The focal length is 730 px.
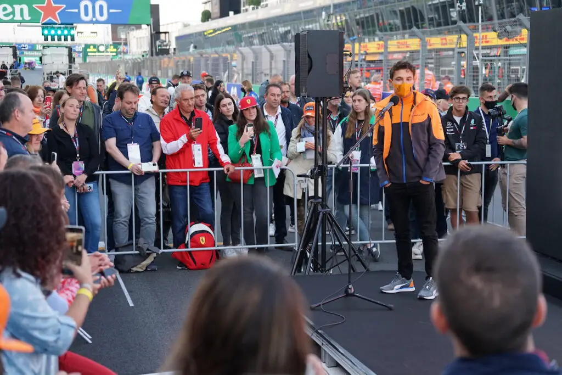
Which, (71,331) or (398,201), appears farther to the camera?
(398,201)

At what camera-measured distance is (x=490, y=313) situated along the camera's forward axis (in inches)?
67.2

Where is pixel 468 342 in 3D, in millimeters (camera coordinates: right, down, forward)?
(454, 375, 1765)

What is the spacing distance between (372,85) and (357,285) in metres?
15.6

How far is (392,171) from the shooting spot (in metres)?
5.84

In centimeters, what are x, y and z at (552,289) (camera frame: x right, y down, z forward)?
(223, 84, 596)

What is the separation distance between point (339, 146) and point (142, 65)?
131ft

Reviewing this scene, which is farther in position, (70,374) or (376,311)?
(376,311)

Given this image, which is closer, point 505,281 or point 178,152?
point 505,281

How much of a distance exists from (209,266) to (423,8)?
26013 millimetres

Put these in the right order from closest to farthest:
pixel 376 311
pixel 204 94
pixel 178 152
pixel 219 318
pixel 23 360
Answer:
pixel 219 318
pixel 23 360
pixel 376 311
pixel 178 152
pixel 204 94

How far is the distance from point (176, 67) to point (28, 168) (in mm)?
33871

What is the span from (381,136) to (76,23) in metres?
18.7

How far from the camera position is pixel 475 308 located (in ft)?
5.64

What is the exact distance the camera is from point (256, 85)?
2559 centimetres

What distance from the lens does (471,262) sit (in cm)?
173

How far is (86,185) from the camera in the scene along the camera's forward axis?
23.3ft

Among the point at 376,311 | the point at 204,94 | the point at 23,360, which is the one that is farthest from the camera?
the point at 204,94

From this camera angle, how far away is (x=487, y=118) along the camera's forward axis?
796cm

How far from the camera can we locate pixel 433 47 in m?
19.2

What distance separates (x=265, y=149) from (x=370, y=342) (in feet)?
11.2

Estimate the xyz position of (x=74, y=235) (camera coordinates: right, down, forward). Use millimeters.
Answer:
(-823, 191, 2908)

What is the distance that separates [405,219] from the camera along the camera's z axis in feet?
19.5
